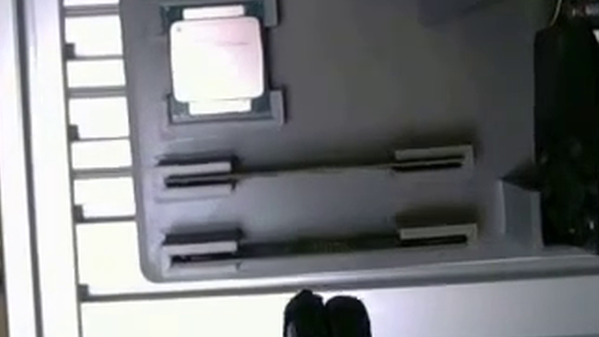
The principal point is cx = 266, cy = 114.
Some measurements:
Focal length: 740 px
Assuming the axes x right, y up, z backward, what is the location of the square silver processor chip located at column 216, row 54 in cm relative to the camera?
(-2.3, 2.7, -33.7)

